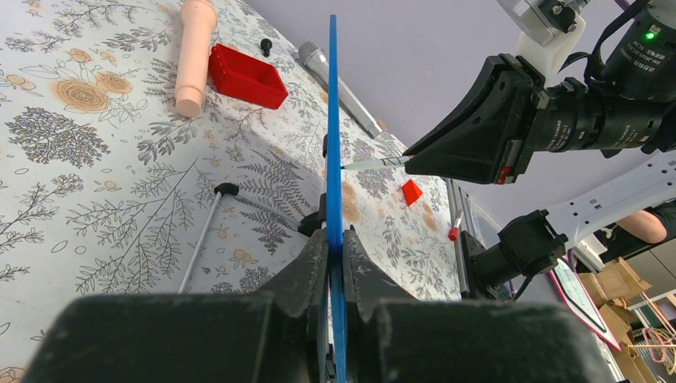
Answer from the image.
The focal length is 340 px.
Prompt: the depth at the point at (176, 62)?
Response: 42.6 centimetres

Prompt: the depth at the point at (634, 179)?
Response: 48.4 centimetres

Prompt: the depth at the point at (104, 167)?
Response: 27.6 centimetres

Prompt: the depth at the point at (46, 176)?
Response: 24.3 centimetres

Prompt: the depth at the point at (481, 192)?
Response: 89.2 centimetres

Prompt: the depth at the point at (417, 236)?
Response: 56.3 centimetres

